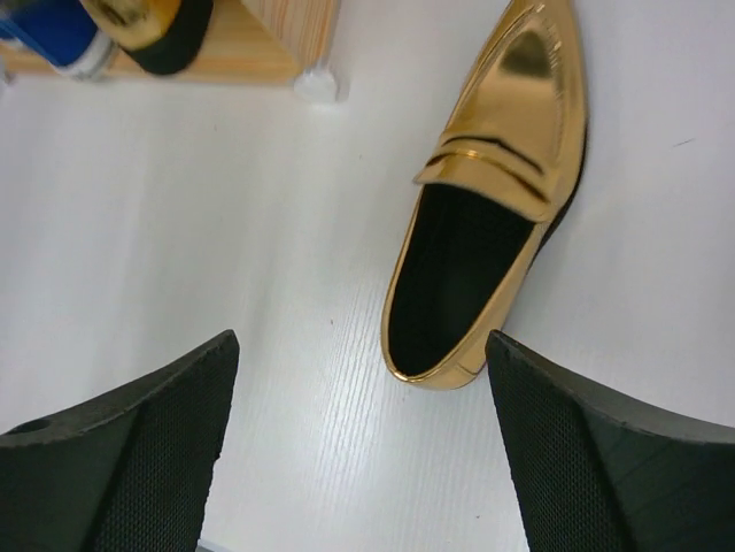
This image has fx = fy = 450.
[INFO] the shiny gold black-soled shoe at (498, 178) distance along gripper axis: 0.127 m.
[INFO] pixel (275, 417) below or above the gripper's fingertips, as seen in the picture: Below.
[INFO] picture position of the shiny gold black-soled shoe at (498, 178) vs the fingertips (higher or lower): Higher.
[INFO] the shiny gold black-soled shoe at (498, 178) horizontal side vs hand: Right.
